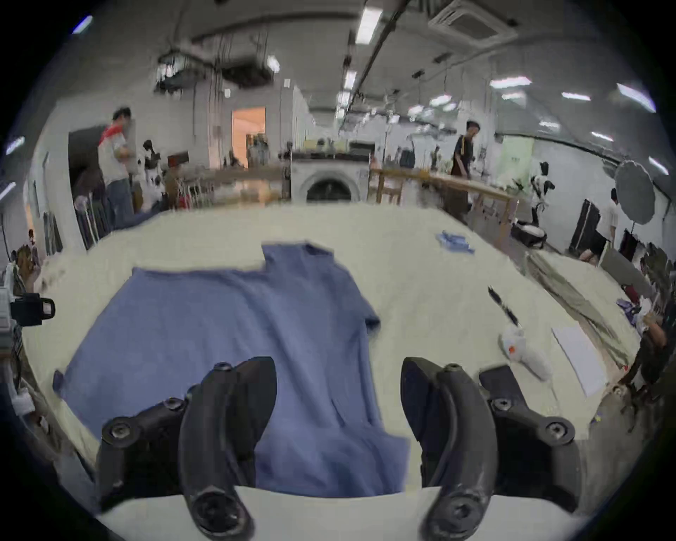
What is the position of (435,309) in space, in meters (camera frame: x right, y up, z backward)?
(0.198, -0.079, -0.371)

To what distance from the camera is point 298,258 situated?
0.457m

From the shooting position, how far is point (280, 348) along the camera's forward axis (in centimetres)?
29.1

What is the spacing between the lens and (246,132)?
495.4cm

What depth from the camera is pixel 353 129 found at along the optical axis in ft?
20.981

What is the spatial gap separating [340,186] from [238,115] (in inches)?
241.88

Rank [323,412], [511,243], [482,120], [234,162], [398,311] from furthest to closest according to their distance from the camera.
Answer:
[482,120]
[234,162]
[511,243]
[398,311]
[323,412]

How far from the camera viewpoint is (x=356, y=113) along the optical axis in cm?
604.4

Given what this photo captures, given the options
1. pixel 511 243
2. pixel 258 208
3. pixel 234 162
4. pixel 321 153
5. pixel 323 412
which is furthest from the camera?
pixel 234 162

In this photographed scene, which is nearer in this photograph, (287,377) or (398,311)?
(287,377)

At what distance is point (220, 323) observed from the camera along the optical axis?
322 mm

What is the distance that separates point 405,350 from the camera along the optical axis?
29.3 cm

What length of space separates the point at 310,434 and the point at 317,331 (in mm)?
168

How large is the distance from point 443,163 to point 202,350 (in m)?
7.482

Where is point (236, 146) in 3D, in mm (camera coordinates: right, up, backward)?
(-3279, 4002, -5133)

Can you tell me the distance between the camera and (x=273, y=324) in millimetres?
328

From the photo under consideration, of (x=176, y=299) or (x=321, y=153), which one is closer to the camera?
(x=176, y=299)

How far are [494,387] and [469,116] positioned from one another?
7.428 m

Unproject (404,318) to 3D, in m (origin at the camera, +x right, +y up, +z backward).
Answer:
(0.124, -0.089, -0.353)

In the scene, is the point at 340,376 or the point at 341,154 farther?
the point at 341,154

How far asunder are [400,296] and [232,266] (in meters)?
0.417

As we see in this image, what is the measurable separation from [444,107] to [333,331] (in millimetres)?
8937

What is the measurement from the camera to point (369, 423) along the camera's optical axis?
0.194 m
